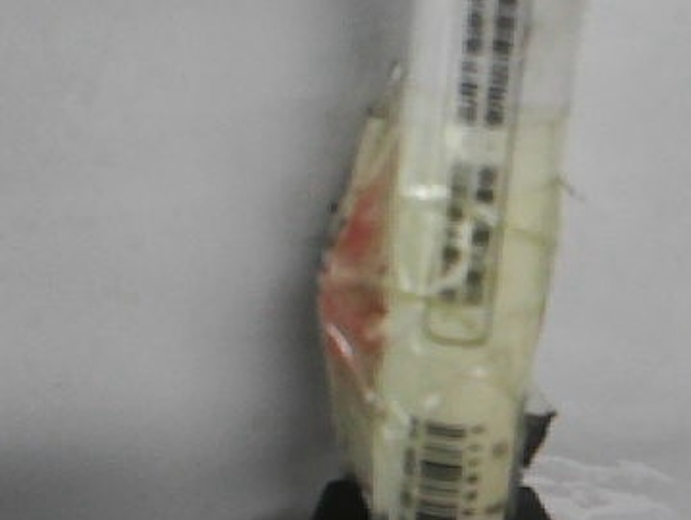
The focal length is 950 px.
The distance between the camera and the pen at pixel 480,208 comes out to 9 cm.
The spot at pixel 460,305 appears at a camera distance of 9 cm.
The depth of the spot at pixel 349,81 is 11 cm.
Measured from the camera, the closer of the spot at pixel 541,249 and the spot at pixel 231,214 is the spot at pixel 541,249.
